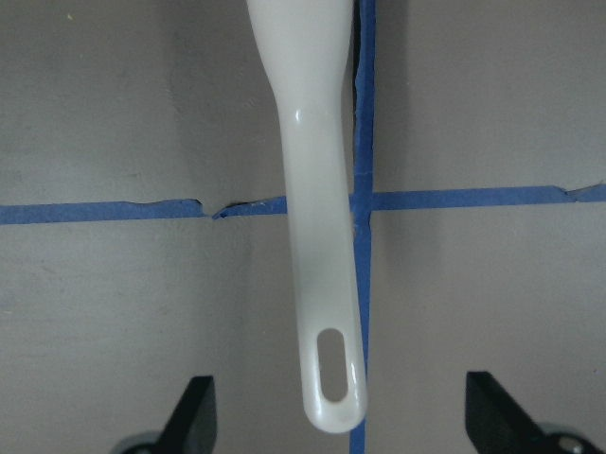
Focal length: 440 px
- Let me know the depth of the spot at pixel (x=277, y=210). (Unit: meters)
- Roughly 0.231 m from the viewpoint.
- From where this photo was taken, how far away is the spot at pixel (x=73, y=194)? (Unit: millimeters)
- About 223 mm from the camera.
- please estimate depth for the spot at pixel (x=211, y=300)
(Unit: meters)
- The spot at pixel (x=211, y=300) sits about 0.247 m away.
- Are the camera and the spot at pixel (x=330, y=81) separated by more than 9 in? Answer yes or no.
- no
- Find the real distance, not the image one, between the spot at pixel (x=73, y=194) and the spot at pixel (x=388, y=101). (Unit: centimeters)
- I'd say 16.5 cm.
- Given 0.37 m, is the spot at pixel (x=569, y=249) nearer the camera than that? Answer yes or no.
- yes
